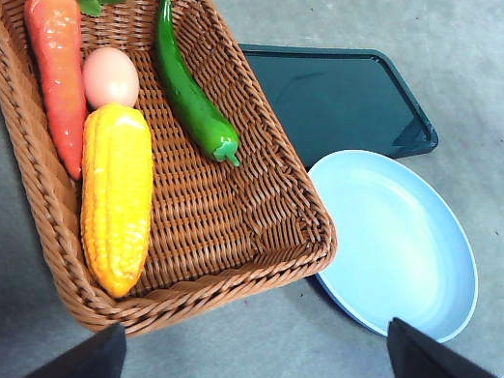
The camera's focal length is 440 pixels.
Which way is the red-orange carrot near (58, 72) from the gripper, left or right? left
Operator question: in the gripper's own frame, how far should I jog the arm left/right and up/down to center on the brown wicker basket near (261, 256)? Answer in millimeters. right 1 mm, down 75 mm
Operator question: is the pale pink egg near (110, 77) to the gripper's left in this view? yes
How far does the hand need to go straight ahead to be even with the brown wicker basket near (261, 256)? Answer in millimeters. 216 mm
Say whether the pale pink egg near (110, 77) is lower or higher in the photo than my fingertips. higher
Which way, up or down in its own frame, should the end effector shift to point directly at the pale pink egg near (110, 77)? up
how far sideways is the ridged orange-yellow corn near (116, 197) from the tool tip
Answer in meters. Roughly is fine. left 0.09 m
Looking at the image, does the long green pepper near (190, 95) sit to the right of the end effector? no
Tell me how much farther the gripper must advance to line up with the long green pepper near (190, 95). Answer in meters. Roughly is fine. 0.28 m
